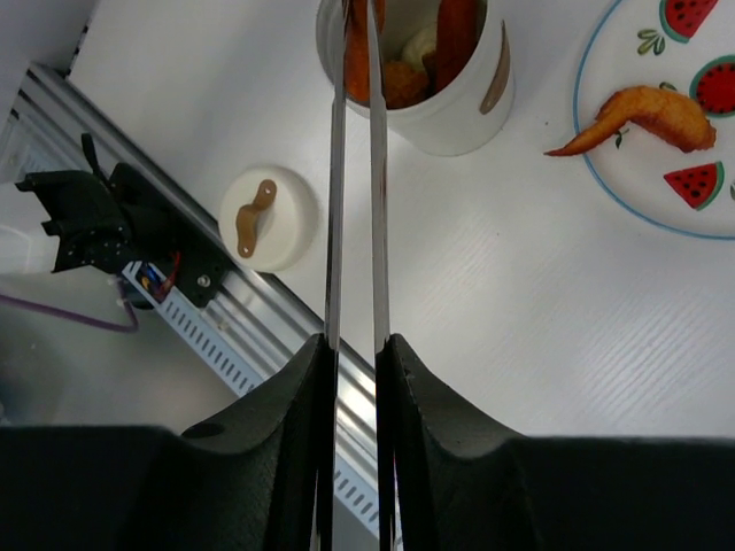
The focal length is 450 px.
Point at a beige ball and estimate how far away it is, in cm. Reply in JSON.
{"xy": [419, 46], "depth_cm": 34.3}
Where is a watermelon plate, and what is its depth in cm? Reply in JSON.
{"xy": [626, 184], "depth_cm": 33.7}
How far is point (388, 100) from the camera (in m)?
0.332
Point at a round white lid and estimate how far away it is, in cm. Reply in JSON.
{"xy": [270, 218], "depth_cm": 44.0}
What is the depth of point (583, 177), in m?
0.356
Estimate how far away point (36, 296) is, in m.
0.621
